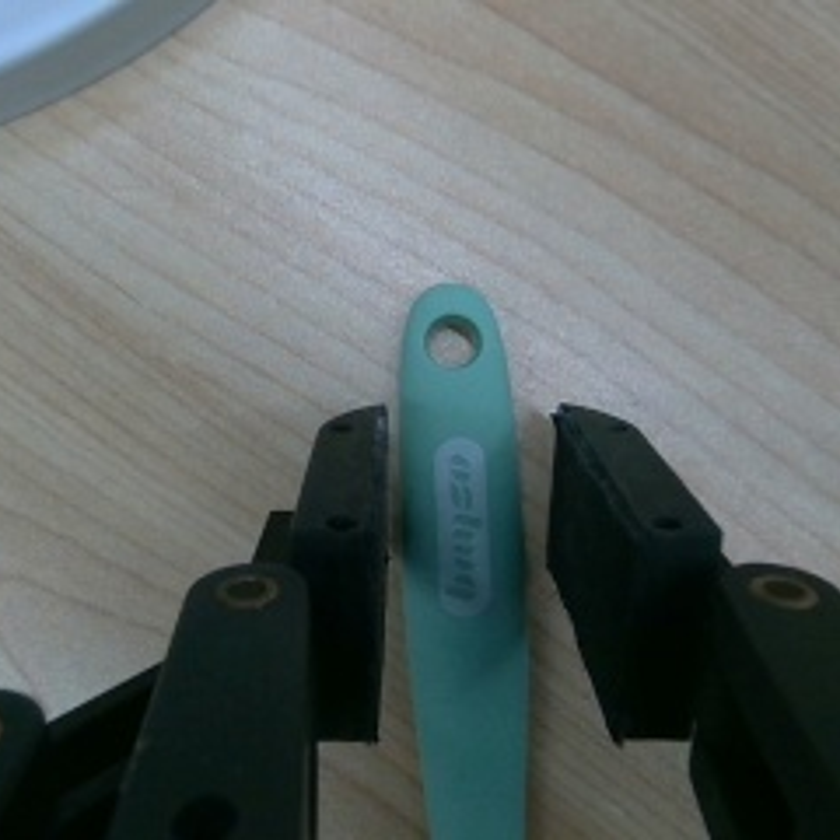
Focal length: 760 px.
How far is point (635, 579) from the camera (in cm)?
7.1
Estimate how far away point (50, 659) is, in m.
0.115
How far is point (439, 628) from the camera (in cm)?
9.0
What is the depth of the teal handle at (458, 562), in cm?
9.3
